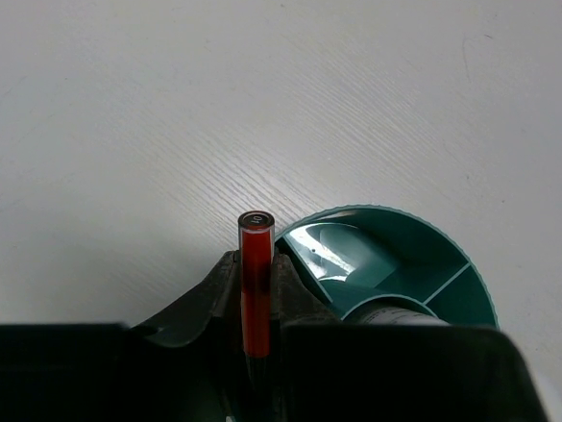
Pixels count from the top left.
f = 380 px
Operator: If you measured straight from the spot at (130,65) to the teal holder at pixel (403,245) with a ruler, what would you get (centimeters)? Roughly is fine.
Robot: About 23 cm
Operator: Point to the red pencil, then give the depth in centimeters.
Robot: (256,274), 14 cm
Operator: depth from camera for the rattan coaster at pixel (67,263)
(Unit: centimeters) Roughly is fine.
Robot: I don't see the rattan coaster anywhere in the frame.
